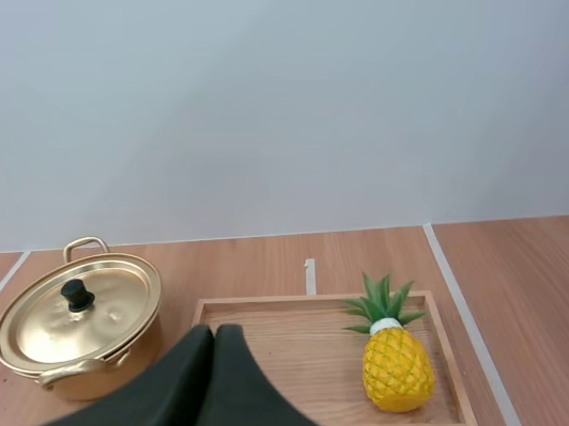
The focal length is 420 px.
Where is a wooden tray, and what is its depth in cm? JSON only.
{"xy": [304, 349], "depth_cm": 42.5}
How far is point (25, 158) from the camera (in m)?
0.56
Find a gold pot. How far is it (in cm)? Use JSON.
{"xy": [80, 333], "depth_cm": 39.5}
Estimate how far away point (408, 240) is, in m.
0.55
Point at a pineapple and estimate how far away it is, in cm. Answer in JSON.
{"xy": [399, 378], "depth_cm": 32.5}
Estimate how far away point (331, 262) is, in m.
0.54
